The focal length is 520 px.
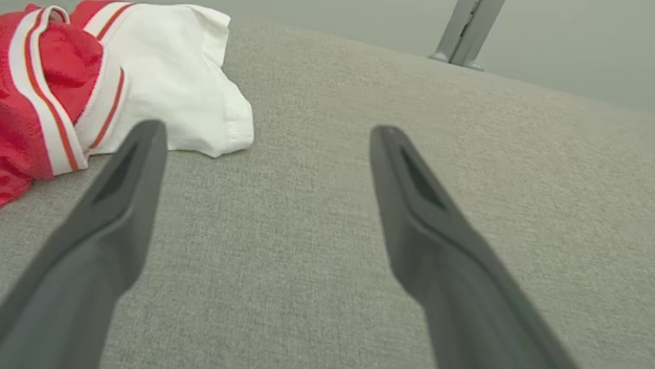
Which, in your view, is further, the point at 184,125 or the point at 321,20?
the point at 321,20

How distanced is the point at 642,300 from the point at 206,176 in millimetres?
270

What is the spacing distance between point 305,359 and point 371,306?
0.048 m

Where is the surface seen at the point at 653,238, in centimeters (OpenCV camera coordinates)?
(22.3, 3.5, 39.2)

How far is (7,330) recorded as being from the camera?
0.060 m

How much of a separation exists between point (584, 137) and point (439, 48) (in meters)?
0.501

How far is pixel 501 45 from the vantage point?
0.952 meters

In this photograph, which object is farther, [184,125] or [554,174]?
[554,174]

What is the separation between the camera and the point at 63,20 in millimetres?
285

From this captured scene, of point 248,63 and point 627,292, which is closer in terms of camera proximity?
point 627,292

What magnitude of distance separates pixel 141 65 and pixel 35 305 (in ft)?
0.870

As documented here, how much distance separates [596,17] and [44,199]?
3.129ft

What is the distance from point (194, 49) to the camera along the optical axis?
32.1 centimetres

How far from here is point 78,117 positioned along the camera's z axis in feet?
0.846

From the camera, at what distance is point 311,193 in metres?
0.318

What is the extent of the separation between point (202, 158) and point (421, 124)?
0.617 feet

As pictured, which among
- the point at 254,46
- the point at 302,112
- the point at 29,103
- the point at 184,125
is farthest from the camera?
the point at 254,46

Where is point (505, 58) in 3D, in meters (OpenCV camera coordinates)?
(0.323, -0.233, 0.966)

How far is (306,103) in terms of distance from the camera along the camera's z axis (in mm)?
395

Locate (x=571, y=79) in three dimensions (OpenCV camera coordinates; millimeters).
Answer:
(447, -198, 993)

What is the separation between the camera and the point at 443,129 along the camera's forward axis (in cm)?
42.4

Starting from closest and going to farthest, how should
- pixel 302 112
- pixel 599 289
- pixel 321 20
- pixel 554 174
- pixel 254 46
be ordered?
pixel 599 289
pixel 302 112
pixel 554 174
pixel 254 46
pixel 321 20

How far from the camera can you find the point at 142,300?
0.238m
